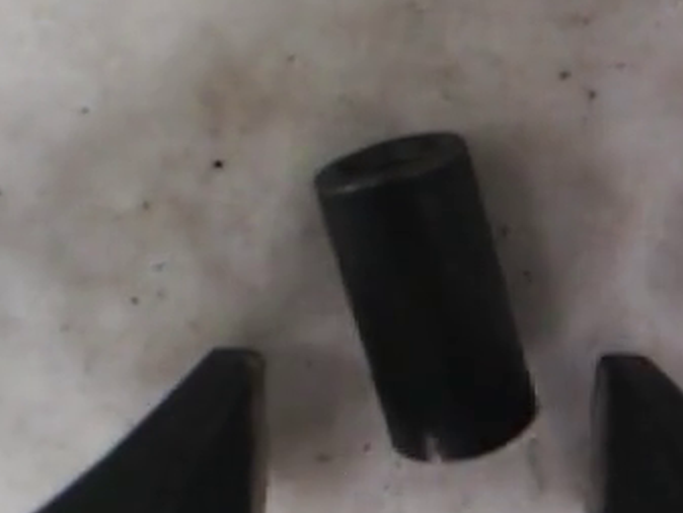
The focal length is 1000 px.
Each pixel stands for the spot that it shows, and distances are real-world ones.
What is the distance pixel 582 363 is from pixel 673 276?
0.62 inches

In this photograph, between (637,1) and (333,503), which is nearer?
(637,1)

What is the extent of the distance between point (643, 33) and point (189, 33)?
52 mm

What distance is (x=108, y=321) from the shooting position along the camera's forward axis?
0.128m

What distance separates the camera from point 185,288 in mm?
126

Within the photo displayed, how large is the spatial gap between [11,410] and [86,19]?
2.00 inches

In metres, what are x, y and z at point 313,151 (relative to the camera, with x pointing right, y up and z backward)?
(-0.003, 0.013, -0.119)

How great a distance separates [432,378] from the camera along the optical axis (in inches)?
4.39

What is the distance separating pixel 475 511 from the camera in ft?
0.437

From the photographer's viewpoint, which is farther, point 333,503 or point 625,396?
point 333,503

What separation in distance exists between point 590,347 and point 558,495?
0.021 meters

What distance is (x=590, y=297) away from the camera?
122mm

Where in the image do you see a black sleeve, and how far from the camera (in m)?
[428, 297], 0.108 m

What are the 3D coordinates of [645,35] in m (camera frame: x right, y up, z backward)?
(0.035, 0.025, -0.111)

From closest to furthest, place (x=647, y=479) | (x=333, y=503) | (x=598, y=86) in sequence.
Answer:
(x=647, y=479) < (x=598, y=86) < (x=333, y=503)

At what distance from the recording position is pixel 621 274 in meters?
0.121

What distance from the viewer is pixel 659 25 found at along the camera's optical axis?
111 millimetres

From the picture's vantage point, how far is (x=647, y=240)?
0.119 meters
